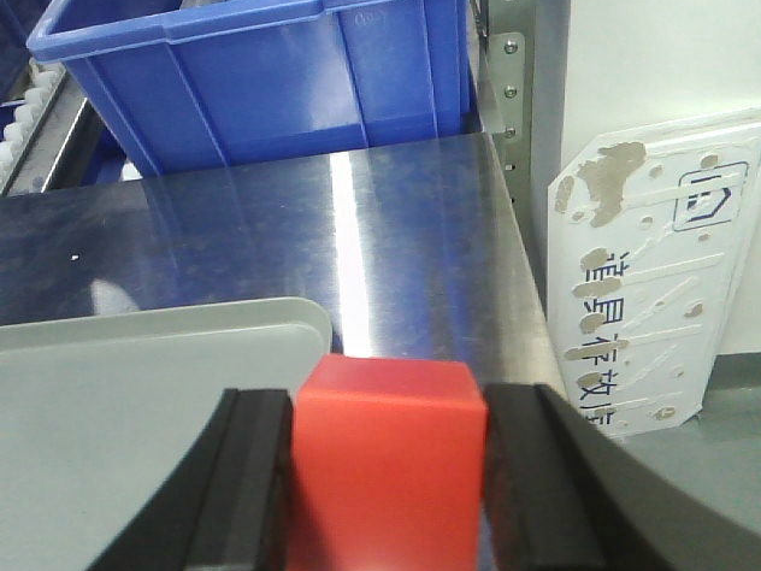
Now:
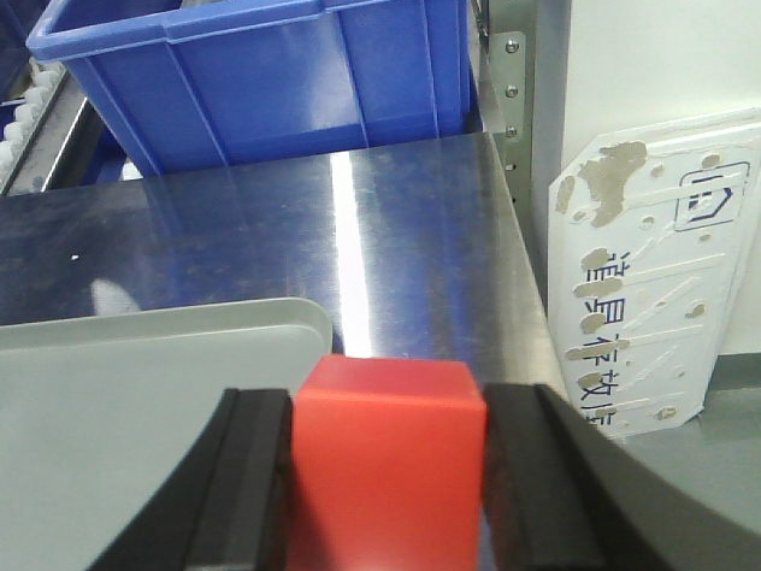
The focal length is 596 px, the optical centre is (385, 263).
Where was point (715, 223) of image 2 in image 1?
[714, 223]
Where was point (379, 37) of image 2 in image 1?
[379, 38]
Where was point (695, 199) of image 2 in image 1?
[694, 199]
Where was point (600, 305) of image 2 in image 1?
[599, 305]
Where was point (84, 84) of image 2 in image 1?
[84, 85]
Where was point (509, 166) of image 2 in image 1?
[509, 167]
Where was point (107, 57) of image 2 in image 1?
[107, 57]
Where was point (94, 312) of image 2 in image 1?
[94, 312]
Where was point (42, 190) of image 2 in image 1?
[42, 191]
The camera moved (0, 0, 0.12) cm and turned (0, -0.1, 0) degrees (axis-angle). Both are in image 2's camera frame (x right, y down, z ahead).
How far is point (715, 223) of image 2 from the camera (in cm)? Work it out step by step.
Match in image 1: (714, 223)
Lens distortion: small
With the camera's turn undone = (714, 223) rotated by (0, 0.1, 0) degrees = (715, 223)
Parallax in x = 715 − 715 = 0 px, too small to triangulate
Estimated depth ≈ 87.8 cm
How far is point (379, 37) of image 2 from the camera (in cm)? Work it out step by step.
Match in image 1: (379, 38)
Lens distortion: small
With the camera's turn undone = (379, 38) rotated by (0, 0.1, 0) degrees = (380, 38)
Parallax in x = 380 − 379 = 1 px, too small to triangulate
Estimated depth ≈ 47.0 cm
